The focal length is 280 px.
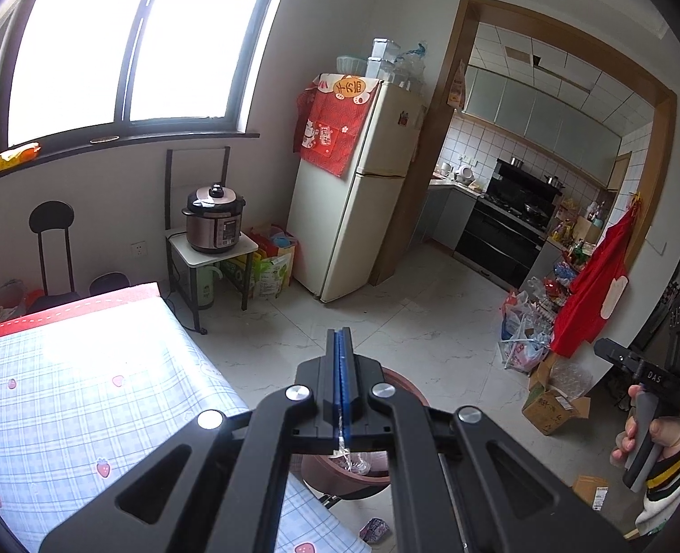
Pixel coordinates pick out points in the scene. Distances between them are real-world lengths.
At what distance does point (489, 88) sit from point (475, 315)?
258.2cm

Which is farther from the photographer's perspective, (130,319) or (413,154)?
(413,154)

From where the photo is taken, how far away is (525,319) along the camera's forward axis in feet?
5.598

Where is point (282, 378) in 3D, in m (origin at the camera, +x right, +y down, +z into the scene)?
(-0.273, 0.489, 1.249)

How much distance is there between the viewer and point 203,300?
139.9cm

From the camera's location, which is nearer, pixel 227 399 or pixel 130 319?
pixel 227 399

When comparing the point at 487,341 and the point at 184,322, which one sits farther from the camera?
the point at 487,341

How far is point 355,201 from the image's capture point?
1.403 metres

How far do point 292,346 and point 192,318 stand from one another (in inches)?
22.58

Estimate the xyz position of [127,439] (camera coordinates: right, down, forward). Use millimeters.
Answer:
(-301, 235, 252)

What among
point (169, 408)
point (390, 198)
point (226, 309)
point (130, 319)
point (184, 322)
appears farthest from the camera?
point (390, 198)

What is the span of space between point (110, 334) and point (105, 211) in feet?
3.120

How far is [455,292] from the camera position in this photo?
239.9cm

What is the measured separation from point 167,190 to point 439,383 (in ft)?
5.960

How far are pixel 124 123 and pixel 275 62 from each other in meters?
0.868

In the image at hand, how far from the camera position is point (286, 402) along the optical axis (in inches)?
2.76

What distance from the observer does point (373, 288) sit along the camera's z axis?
210.2 cm

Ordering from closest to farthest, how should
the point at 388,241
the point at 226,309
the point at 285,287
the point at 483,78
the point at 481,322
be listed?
1. the point at 226,309
2. the point at 285,287
3. the point at 388,241
4. the point at 481,322
5. the point at 483,78

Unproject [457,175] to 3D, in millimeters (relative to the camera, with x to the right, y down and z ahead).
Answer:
(1447, -1230, 3010)

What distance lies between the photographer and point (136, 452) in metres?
0.244

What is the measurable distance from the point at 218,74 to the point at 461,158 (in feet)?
9.964

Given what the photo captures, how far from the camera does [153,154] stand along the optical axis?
98.4 centimetres

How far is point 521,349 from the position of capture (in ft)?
5.349
